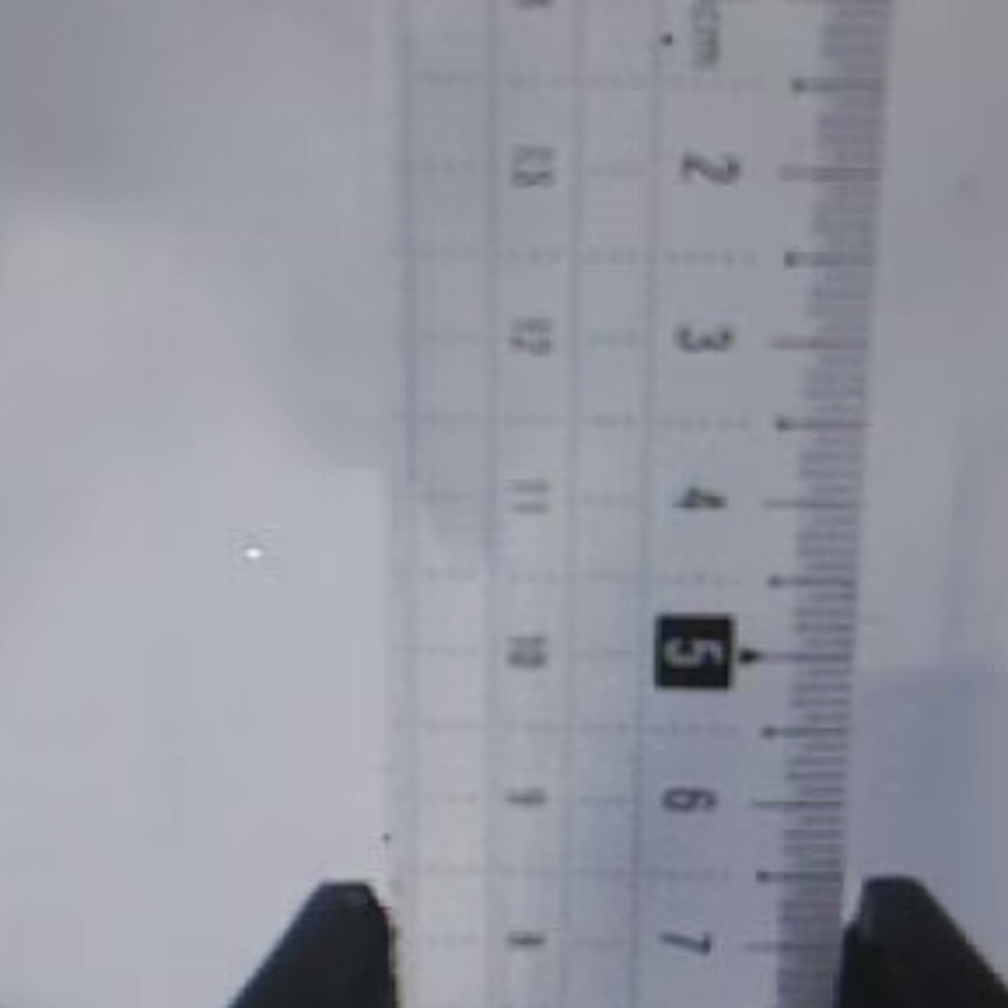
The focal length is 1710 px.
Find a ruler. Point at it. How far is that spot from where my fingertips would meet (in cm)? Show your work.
Where the fingertips would meet: pixel (606, 930), depth ≈ 12.1 cm
Ruler: pixel (635, 498), depth ≈ 10.2 cm
Ahead = object depth - fingertip depth = 10.2 - 12.1 = -1.9 cm
Right of the fingertips ≈ 0.2 cm
Down from the fingertips ≈ -3.0 cm
Total distance = √(ahead² + right² + down²) = √((-1.9)² + 0.2² + (-3.0)²) = 3.6 cm
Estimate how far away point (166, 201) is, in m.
0.162
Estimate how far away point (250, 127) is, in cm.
16.0
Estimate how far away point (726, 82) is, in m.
0.096
